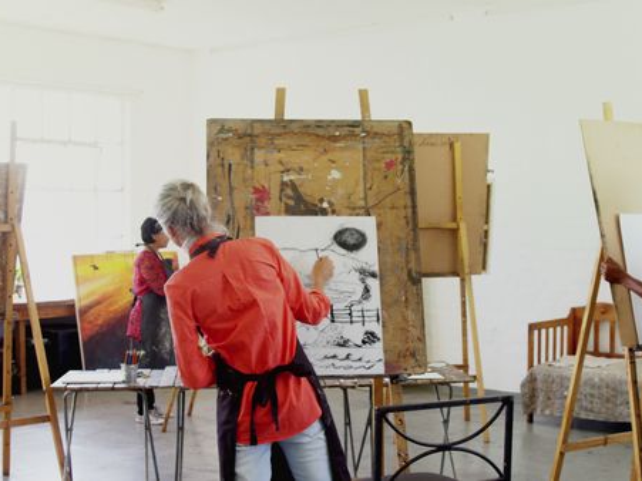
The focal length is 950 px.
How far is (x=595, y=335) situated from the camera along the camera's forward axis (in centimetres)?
671

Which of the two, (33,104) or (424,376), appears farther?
(33,104)

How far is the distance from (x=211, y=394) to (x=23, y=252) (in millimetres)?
3159

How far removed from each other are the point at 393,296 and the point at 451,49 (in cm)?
426

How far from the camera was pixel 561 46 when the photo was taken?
22.1ft

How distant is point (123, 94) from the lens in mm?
8319

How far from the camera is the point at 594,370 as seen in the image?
5836 mm

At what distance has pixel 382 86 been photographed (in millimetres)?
7610

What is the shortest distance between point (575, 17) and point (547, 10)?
0.23 meters

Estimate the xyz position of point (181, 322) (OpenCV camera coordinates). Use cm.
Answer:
(-37, 22, 253)

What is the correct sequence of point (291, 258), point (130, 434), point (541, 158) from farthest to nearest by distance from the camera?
1. point (541, 158)
2. point (130, 434)
3. point (291, 258)

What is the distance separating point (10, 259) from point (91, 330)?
2564 mm

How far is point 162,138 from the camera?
28.1 feet

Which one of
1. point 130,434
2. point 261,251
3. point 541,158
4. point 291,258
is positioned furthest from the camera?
point 541,158

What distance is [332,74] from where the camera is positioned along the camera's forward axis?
7.88 metres

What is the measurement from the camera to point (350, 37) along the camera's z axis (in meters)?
7.78

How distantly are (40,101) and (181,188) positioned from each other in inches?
228

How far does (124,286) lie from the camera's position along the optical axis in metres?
7.01

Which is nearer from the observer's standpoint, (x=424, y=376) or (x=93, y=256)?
(x=424, y=376)

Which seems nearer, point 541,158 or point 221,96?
point 541,158

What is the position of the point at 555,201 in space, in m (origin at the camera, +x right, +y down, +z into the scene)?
(1.69, -0.28, 6.81)

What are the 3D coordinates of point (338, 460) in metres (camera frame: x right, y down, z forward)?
(0.05, 0.62, 2.67)

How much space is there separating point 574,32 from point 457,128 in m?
1.12
